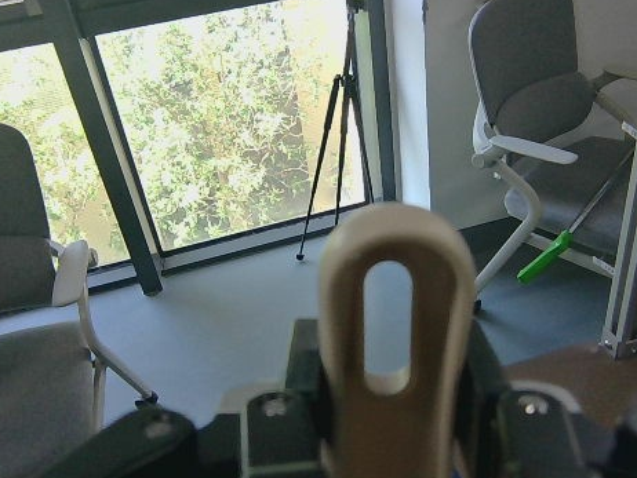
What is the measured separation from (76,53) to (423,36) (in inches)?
36.91

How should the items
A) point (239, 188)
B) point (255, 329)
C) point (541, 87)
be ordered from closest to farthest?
point (541, 87), point (255, 329), point (239, 188)

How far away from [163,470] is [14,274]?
1.248 meters

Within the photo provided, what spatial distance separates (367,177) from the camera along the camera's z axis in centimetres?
226.7

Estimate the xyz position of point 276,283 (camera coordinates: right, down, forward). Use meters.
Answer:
(-0.142, 0.149, 2.183)

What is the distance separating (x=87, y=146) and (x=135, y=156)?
16.1 cm

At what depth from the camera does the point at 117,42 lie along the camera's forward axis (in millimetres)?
1862

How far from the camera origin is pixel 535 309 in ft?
6.241

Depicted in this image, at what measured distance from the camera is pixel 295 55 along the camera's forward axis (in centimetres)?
200.8

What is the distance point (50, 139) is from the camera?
1.920 meters

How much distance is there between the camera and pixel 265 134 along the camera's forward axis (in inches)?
84.23

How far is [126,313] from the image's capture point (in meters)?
2.146

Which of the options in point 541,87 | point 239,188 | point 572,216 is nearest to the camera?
point 572,216

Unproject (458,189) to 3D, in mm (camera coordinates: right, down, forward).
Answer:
(437, -155, 1976)

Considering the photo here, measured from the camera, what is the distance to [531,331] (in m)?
1.826

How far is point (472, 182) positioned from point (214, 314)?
922 mm

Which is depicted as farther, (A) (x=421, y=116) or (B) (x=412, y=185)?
(B) (x=412, y=185)

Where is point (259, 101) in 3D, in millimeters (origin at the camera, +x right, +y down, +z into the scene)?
(-191, -450, 2066)

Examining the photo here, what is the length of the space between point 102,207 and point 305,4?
914mm

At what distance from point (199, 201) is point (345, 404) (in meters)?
2.132

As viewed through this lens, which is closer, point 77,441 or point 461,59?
point 77,441

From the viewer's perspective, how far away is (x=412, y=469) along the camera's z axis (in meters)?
0.144

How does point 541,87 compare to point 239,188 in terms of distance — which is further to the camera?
point 239,188
